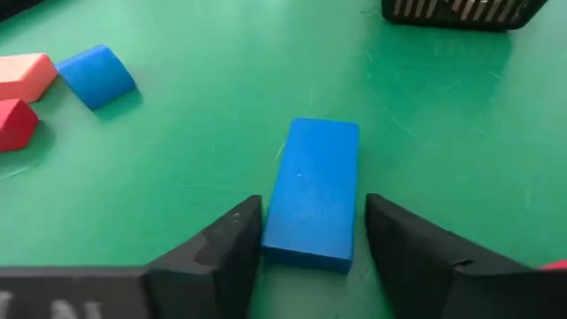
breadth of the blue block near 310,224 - 1.1 in
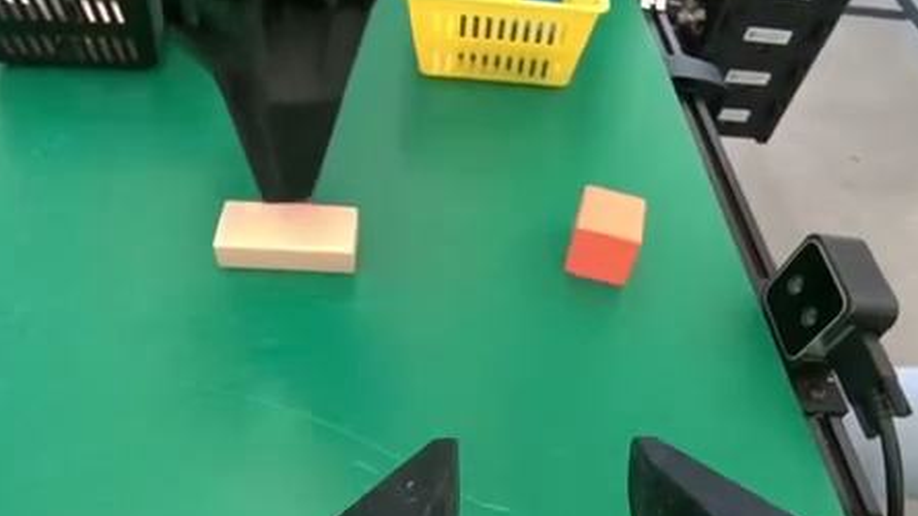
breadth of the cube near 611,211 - 1.2 in
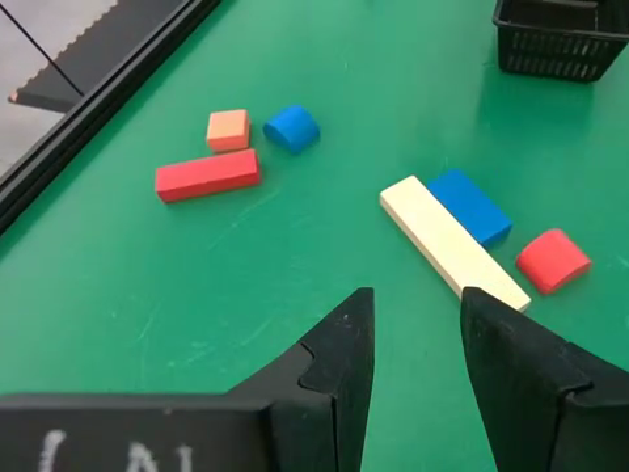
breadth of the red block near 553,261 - 1.3 in
